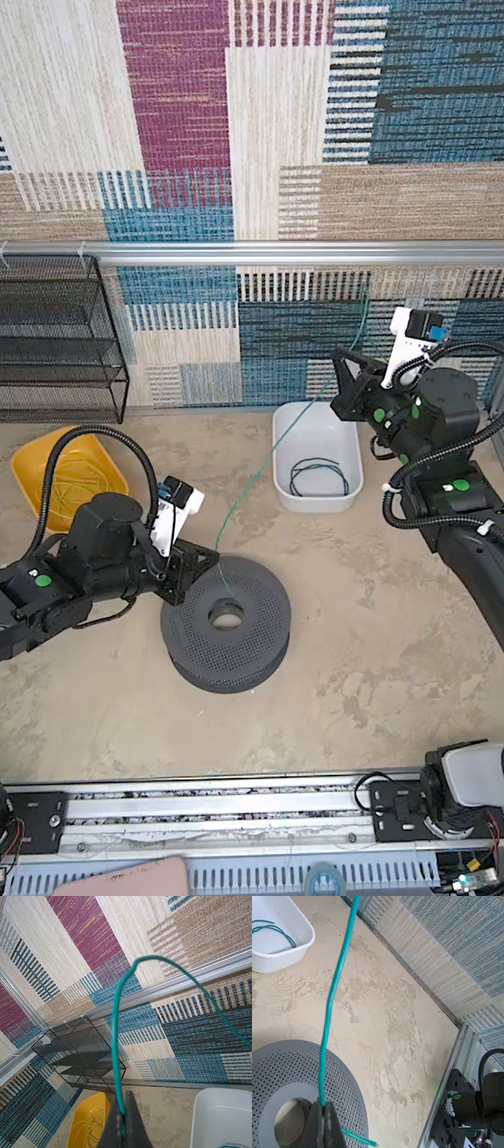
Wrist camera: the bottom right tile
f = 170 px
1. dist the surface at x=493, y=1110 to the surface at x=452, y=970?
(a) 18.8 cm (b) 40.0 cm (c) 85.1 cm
b
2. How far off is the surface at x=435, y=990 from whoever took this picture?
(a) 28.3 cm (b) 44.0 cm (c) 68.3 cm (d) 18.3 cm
c
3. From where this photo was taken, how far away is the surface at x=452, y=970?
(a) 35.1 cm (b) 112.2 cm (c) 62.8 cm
c
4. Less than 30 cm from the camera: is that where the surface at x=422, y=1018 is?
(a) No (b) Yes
a
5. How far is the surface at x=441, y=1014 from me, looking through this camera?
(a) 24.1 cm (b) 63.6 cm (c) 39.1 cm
b
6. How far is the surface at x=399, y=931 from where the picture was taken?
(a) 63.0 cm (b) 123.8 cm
a
